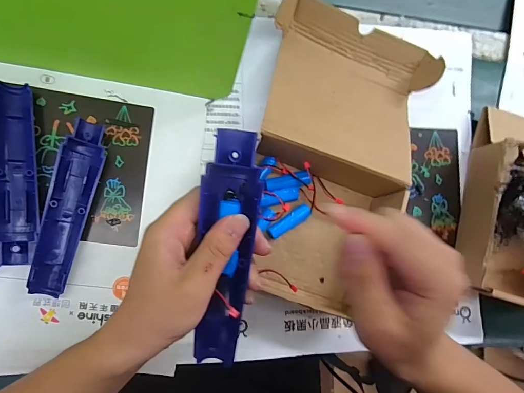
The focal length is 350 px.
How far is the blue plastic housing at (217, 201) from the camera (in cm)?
24.1
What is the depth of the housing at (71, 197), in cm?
33.2
